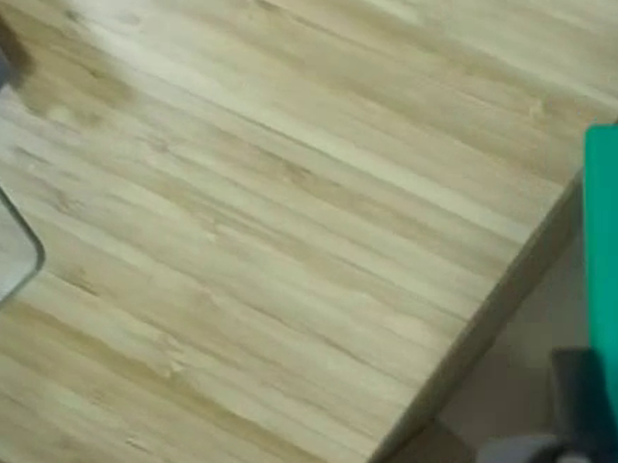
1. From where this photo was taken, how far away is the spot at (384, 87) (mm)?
Looks like 357 mm.
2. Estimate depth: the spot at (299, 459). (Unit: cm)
Roughly 38.4 cm.
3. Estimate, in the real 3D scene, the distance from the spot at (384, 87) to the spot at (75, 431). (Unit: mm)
It's about 183 mm.
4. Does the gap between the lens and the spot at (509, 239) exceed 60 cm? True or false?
False.
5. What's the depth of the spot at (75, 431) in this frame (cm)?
I'd estimate 42.1 cm.
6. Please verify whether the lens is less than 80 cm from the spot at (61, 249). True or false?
True.
